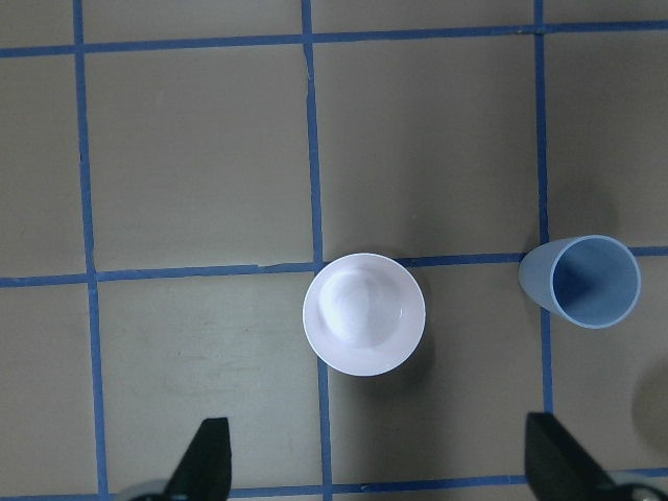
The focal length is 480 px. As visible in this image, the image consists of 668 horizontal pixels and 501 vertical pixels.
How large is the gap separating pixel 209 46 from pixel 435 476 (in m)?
0.52

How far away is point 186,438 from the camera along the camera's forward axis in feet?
1.70

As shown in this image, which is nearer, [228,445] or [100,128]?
[228,445]

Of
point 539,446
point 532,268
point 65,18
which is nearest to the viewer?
point 539,446

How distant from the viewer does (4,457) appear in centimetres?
51.7

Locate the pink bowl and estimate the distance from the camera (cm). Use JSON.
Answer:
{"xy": [363, 312], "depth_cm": 51.4}

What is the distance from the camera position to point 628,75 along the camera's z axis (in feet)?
1.67

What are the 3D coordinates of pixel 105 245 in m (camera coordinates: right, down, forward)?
(-0.244, -0.007, 0.512)

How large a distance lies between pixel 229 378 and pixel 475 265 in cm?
28.9

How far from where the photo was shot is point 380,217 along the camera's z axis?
0.51 m

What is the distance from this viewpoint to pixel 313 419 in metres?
0.52

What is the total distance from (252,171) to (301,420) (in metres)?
0.27

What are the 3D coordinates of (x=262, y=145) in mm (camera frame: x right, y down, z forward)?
(-78, -113, 511)

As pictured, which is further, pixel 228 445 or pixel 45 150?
pixel 45 150

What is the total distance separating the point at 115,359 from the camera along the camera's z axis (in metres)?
0.52

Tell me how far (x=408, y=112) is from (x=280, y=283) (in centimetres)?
22.6

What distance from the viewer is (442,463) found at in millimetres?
520

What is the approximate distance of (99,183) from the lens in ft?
1.68
